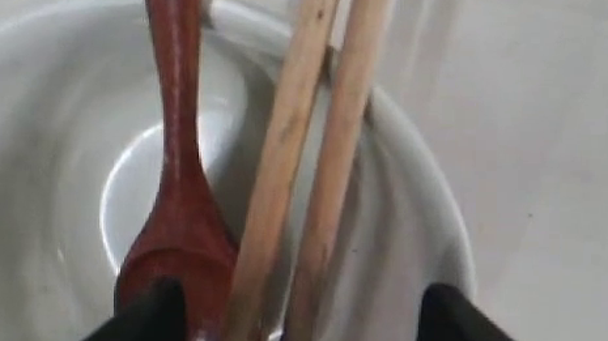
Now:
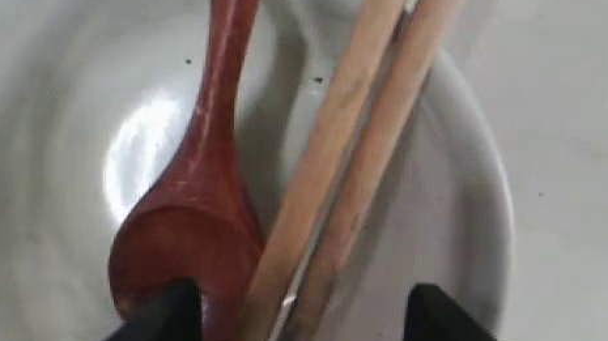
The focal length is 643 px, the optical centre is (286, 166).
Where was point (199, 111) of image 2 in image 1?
[167, 159]
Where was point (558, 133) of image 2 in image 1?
[533, 162]
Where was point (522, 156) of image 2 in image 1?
[499, 184]
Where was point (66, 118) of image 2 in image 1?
[64, 166]
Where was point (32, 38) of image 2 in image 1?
[22, 99]
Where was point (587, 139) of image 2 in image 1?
[562, 166]
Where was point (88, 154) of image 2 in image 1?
[87, 199]
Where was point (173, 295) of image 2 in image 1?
on the gripper
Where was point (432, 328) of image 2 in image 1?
on the gripper
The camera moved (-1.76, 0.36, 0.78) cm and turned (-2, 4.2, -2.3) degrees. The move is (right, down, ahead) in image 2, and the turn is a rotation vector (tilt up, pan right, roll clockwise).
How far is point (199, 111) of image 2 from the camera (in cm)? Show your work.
In image 1: (167, 159)
Lens distortion: small
With the camera's turn undone = (167, 159) rotated by (2, -4.2, 2.3) degrees = (118, 130)
Disparity in x = 118 - 199 = -81 px
Pixels from centre = 118 - 286 = -168 px
Depth = (focal length · move right - pixels from centre · move ahead) / disparity = (643 · (-1.76) - (-168) · 0.78) / (-81) = (-1131.68 - (-131.04)) / (-81) = -1000.64 / (-81) = 12.4 cm
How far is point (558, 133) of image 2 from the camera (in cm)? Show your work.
In image 1: (533, 162)
Lens distortion: small
With the camera's turn undone = (533, 162) rotated by (2, -4.2, 2.3) degrees = (481, 149)
Disparity in x = 481 - 558 = -77 px
Pixels from centre = 481 - 286 = 195 px
Depth = (focal length · move right - pixels from centre · move ahead) / disparity = (643 · (-1.76) - 195 · 0.78) / (-77) = (-1131.68 - 152.1) / (-77) = -1283.78 / (-77) = 16.7 cm
